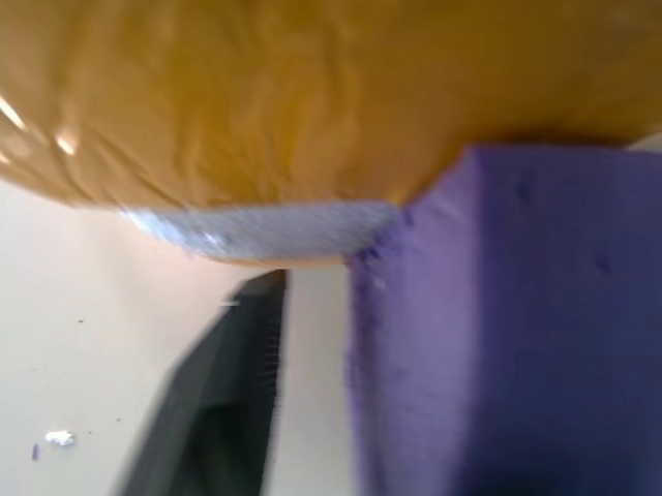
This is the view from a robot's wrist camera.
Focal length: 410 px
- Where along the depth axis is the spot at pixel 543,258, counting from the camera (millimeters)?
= 53
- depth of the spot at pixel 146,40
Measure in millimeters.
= 44
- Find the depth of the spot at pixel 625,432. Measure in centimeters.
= 5
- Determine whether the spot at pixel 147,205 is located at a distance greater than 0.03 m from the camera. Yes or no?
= Yes
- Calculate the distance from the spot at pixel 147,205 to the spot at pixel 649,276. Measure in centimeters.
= 8
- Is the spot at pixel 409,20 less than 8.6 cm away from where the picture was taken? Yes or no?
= Yes
